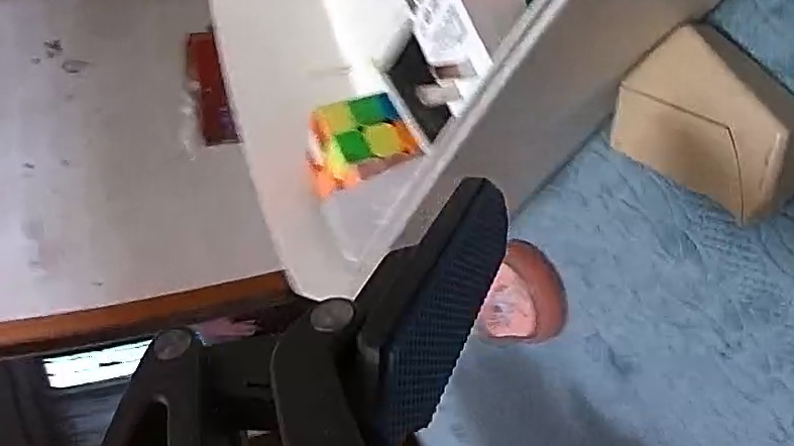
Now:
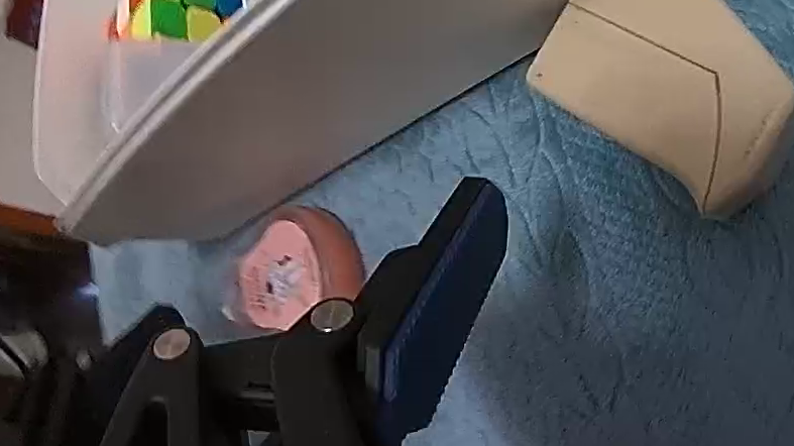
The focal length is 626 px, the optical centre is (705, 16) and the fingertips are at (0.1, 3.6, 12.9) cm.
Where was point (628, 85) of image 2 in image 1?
[672, 144]
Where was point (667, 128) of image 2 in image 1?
[704, 173]
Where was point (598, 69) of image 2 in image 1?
[651, 135]
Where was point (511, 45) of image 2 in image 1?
[597, 110]
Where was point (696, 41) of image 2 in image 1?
[711, 103]
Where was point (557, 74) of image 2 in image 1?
[627, 141]
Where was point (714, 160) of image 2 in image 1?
[740, 194]
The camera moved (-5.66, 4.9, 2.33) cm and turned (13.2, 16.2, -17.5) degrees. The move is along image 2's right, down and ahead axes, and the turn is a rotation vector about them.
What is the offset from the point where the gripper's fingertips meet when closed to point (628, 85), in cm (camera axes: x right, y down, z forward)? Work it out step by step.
Match in image 1: (672, 144)
Lens distortion: small
Corrected for the turn = (672, 144) rotated by (-13.2, -16.2, 17.5) degrees = (410, 270)
Disparity in x = 410 - 628 = -218 px
Pixels from centre = 410 - 705 = -295 px
Depth = (focal length * move right - pixels from centre * move ahead) / disparity = (626 * (-5.66) - (-295) * 2.33) / (-218) = (-3543.16 - (-687.35)) / (-218) = -2855.81 / (-218) = 13.1 cm
Right of the camera = (x - centre x) * depth / focal length = (628 - 705) * 13.1 / 626 = -1.6 cm
Down from the camera = (y - centre y) * depth / focal length = (85 - 16) * 13.1 / 626 = 1.4 cm
Offset = (right, down, depth) - fingertips = (-1.6, 1.4, 13.1) - (0.1, 3.6, 12.9) = (-1.7, -2.2, 0.2) cm
Between the fingers? no
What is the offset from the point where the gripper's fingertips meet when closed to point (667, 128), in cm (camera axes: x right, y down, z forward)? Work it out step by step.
Match in image 1: (704, 173)
Lens distortion: small
Corrected for the turn = (704, 173) rotated by (-13.2, -16.2, 17.5) degrees = (435, 313)
Disparity in x = 435 - 667 = -232 px
Pixels from centre = 435 - 705 = -270 px
Depth = (focal length * move right - pixels from centre * move ahead) / disparity = (626 * (-5.66) - (-270) * 2.33) / (-232) = (-3543.16 - (-629.1)) / (-232) = -2914.06 / (-232) = 12.6 cm
Right of the camera = (x - centre x) * depth / focal length = (667 - 705) * 12.6 / 626 = -0.8 cm
Down from the camera = (y - centre y) * depth / focal length = (128 - 16) * 12.6 / 626 = 2.3 cm
Offset = (right, down, depth) - fingertips = (-0.8, 2.3, 12.6) - (0.1, 3.6, 12.9) = (-0.9, -1.3, -0.3) cm
Between the fingers? maybe
